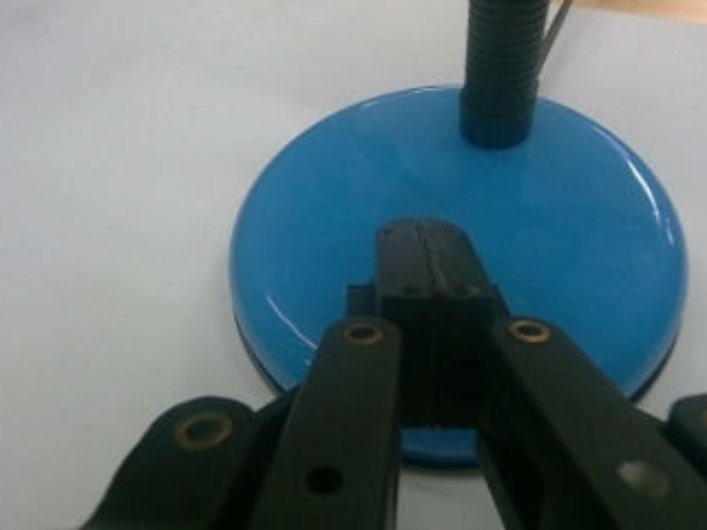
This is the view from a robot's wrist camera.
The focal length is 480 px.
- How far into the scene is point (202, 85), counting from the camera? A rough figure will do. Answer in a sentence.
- It's roughly 248 millimeters from the lens.
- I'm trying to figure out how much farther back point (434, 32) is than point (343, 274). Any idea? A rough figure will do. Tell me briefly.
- 119 millimeters.
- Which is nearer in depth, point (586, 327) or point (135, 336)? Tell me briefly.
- point (586, 327)
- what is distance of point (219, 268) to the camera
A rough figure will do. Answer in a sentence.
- Point (219, 268) sits about 173 millimeters away.
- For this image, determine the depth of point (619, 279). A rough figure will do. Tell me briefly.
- Maybe 124 millimeters.
